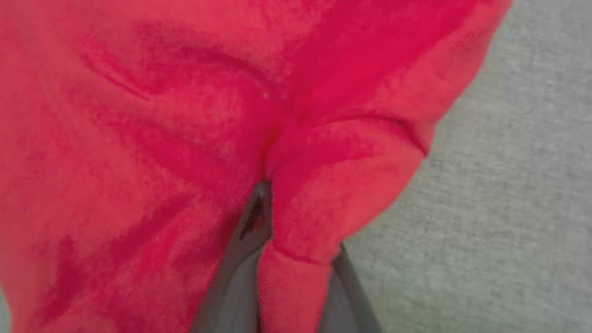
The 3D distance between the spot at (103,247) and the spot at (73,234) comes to 0.4 in.
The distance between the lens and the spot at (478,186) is 3.9 in.
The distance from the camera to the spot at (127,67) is 4.2 in.
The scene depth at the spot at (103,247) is 3.8 in.
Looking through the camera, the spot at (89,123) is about 4.1 in away.
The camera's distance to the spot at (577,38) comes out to 4.4 in.
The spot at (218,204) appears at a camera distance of 3.8 in.
